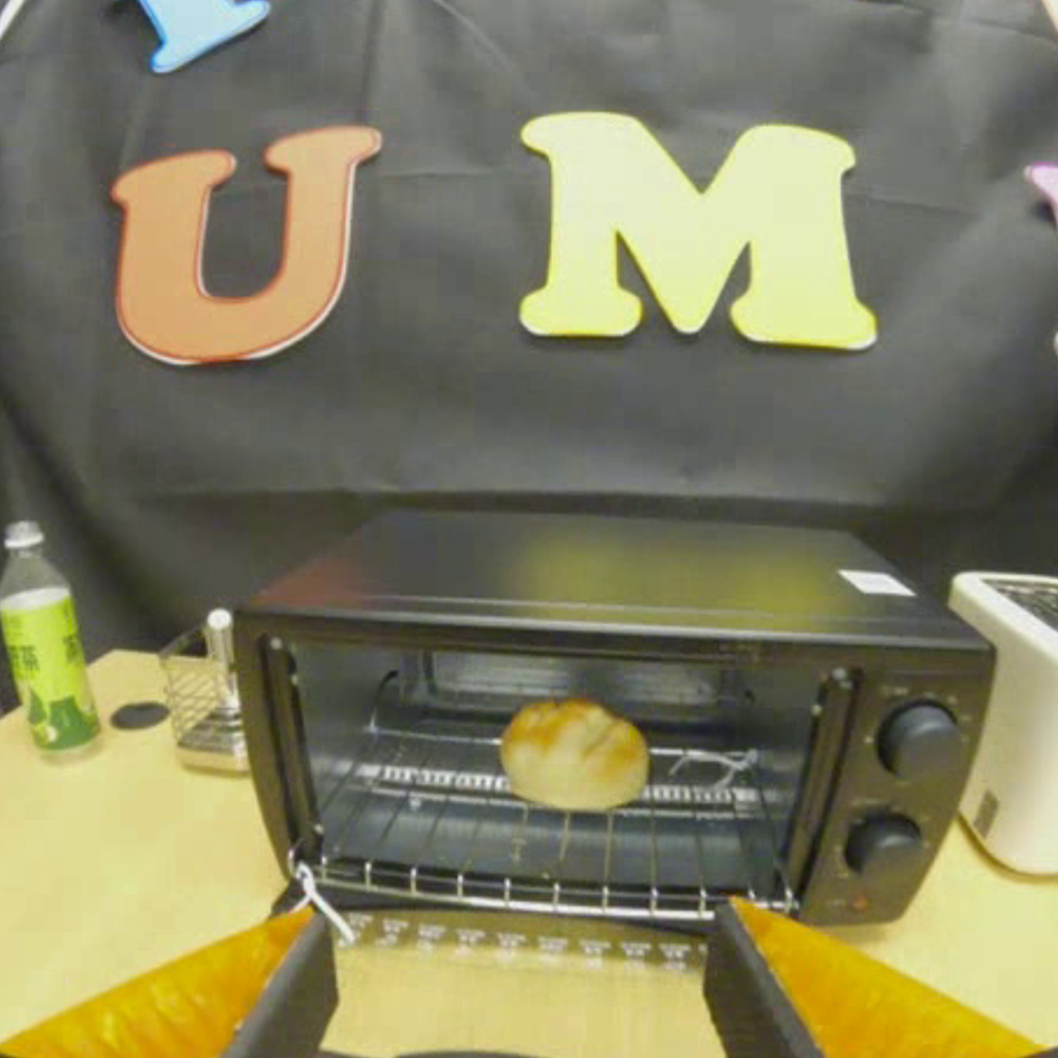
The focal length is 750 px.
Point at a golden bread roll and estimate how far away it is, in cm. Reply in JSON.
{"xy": [568, 746], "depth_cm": 35.1}
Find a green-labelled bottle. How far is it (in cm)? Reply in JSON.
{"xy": [29, 594], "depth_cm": 44.9}
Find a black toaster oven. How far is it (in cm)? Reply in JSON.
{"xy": [746, 634], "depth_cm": 28.3}
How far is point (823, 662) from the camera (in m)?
0.280
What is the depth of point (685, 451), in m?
0.686
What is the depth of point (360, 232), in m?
0.642
